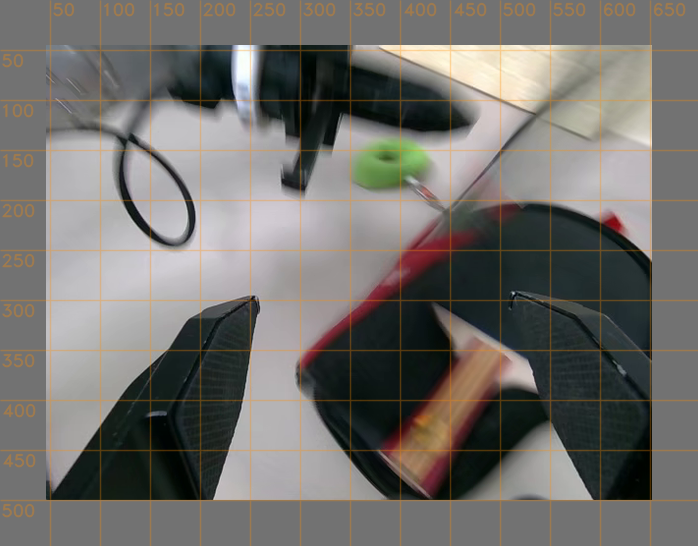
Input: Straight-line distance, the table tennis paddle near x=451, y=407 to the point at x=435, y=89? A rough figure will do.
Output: 0.18 m
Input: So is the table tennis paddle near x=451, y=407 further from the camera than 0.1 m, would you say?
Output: Yes
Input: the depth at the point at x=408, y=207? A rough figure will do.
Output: 0.34 m
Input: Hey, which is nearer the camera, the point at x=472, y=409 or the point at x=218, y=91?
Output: The point at x=218, y=91
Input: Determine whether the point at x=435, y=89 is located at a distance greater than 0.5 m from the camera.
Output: No
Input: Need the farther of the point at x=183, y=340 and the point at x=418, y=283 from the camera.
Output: The point at x=418, y=283
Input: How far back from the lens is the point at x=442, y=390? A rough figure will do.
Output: 0.24 m
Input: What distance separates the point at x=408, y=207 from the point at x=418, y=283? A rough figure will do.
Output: 0.09 m
